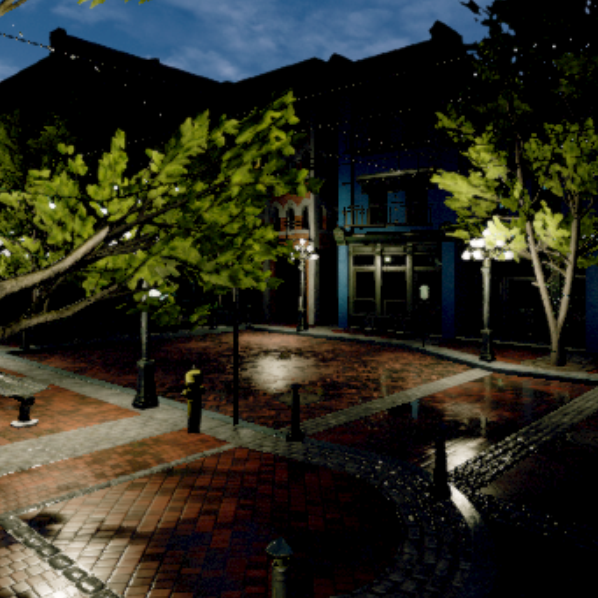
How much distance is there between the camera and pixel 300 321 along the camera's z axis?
74.1 feet

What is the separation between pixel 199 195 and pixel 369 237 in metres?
19.3

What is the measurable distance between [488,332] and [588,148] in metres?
5.44

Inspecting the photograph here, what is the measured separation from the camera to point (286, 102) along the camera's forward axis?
3421 mm

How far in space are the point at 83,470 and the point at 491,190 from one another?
1192cm

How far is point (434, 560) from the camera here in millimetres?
5480

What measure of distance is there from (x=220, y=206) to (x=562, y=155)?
1217 cm

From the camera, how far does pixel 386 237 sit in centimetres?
2196

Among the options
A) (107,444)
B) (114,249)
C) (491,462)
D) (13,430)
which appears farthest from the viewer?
(13,430)

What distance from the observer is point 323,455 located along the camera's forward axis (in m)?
8.30

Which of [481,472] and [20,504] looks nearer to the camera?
[20,504]

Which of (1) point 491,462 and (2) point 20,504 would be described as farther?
(1) point 491,462

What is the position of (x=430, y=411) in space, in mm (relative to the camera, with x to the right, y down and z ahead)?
(2570, 2143, 10930)

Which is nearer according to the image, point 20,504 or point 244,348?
point 20,504

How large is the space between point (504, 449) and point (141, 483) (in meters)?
5.30

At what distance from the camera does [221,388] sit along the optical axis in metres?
13.1

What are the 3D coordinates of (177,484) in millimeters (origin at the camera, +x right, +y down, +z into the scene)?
(-1471, 2265, 7195)

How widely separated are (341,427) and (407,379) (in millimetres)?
4427

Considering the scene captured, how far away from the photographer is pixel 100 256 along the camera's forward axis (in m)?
3.70

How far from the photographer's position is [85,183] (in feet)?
63.6

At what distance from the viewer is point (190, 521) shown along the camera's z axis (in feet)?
20.3

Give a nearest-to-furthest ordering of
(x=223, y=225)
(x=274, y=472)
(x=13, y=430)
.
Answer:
(x=223, y=225) → (x=274, y=472) → (x=13, y=430)

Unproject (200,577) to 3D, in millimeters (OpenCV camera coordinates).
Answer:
(-839, 2407, 5128)
